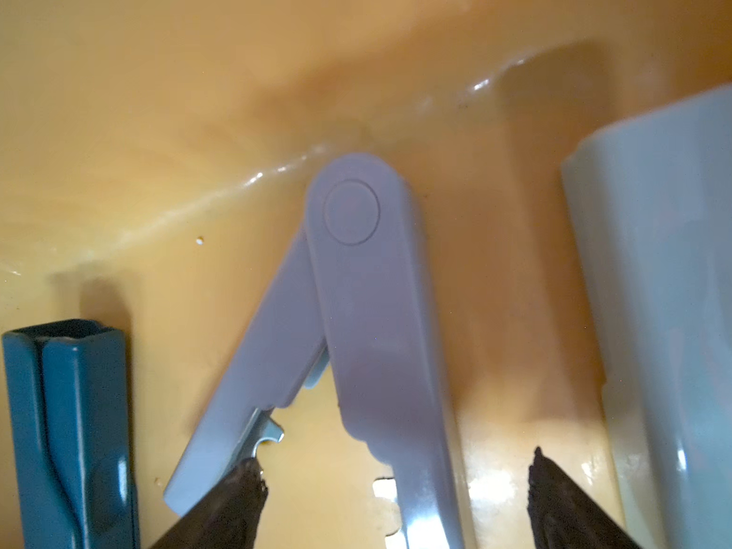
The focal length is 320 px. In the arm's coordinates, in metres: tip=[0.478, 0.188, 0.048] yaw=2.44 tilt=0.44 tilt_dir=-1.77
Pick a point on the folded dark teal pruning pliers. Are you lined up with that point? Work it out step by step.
Folded dark teal pruning pliers: pixel (65, 441)
Going straight down, the gripper lands at: (394, 472)
Offset right in the picture ~ -0.133 m
Offset up in the picture ~ -0.008 m, ignoring height (the point only appears above the landing spot because of the viewpoint)
Picture right, in the arm's axes = (cos(yaw), sin(yaw)) = (cos(2.44), sin(2.44)) = (-0.764, 0.645)
Picture up, in the arm's axes = (-sin(yaw), cos(yaw)) = (-0.645, -0.764)
Move = offset right * picture right + offset up * picture up = -0.133 * (-0.764, 0.645) + (-0.008) * (-0.645, -0.764) = (0.107, -0.080) m
Target = tip + move = (0.478, 0.188) + (0.107, -0.080) = (0.585, 0.108) m
Distance to move = sqrt(0.107**2 + (-0.080)**2) = 0.134 m
Lined up (within 0.02 m)? 0.134 >= 0.02, so no
